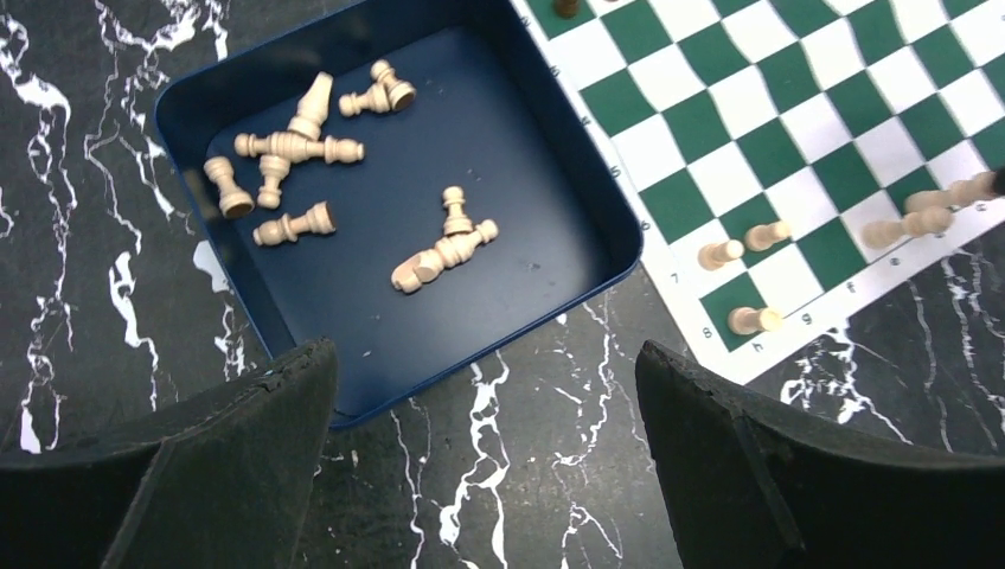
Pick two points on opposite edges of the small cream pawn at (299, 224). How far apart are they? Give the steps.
Physical size: about 4.4 cm
Edge pixels: (253, 239), (331, 215)
Size in the image = sqrt((331 - 253)^2 + (239 - 215)^2) = 82 px
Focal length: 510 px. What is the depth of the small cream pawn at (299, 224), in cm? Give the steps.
Depth = focal length * physical size / size in the image = 510 * 4.4 / 82 = 27.4 cm
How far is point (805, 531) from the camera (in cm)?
6.9
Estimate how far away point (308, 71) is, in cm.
28.1
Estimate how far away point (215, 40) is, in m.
0.299
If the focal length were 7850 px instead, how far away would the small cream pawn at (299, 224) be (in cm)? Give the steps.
Depth = focal length * physical size / size in the image = 7850 * 4.4 / 82 = 421.2 cm
